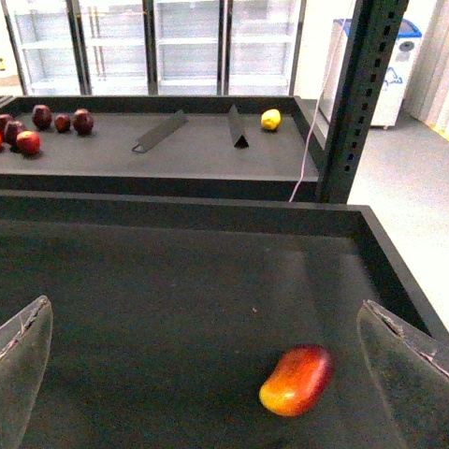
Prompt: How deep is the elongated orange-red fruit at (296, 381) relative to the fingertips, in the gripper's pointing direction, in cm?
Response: 22.8 cm more.

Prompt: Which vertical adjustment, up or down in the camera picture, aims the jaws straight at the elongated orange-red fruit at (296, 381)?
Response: Move down in the image.

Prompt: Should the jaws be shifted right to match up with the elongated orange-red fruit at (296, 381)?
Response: yes

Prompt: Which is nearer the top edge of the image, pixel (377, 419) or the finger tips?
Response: The finger tips are nearer the top of the image than pixel (377, 419).

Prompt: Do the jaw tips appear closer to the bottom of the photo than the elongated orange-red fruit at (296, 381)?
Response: No.

